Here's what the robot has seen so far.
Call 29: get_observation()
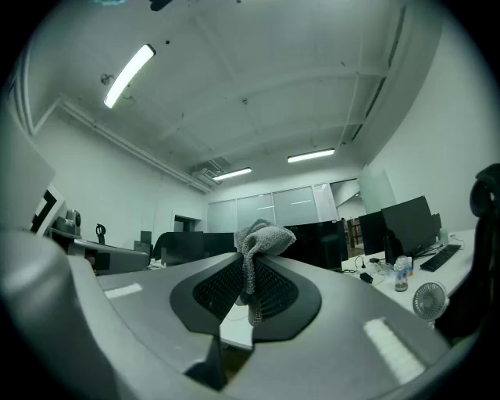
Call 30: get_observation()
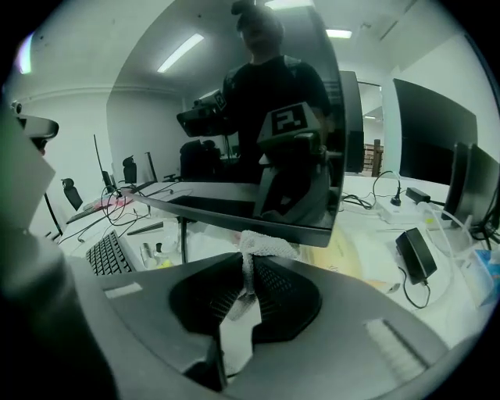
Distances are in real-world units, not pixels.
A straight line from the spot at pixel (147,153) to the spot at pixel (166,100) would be 165 cm long.
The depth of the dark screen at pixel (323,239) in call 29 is 63 cm.
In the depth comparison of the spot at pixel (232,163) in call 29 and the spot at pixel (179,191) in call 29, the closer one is the spot at pixel (179,191) in call 29.
